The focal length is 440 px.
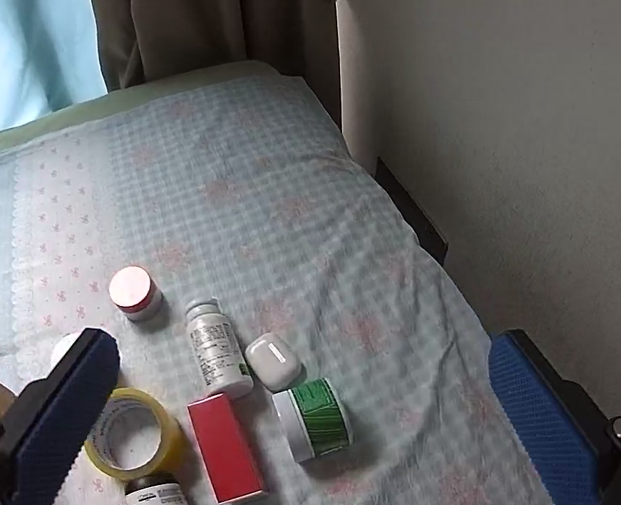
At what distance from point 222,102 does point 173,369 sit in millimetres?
464

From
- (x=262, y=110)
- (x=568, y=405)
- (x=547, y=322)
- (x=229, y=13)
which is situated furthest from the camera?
(x=229, y=13)

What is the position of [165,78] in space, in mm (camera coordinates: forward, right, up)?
(785, -290, 341)

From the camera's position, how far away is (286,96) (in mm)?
738

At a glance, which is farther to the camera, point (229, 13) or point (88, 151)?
point (229, 13)

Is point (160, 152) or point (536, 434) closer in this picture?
point (536, 434)

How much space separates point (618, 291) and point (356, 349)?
0.30 metres

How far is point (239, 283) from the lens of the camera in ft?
1.66

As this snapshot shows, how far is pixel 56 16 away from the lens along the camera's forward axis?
76.3 cm

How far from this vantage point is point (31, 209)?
582 millimetres

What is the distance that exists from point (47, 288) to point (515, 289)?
652 mm

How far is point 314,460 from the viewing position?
15.35 inches

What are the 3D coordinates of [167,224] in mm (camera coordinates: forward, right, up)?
(563, -191, 36)

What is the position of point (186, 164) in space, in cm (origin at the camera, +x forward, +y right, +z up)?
(62.6, -18.6, 13.0)

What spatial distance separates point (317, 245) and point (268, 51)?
21.41 inches

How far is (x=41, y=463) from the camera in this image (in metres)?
0.07

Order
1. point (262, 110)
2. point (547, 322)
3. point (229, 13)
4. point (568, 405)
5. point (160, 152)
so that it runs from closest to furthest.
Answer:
1. point (568, 405)
2. point (547, 322)
3. point (160, 152)
4. point (262, 110)
5. point (229, 13)

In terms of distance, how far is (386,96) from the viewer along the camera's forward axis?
765mm

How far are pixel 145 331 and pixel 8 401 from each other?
195 millimetres

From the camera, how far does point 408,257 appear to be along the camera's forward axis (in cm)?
52.5

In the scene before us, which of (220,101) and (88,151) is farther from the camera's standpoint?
(220,101)

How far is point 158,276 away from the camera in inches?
20.35

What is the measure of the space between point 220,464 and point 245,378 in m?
0.09
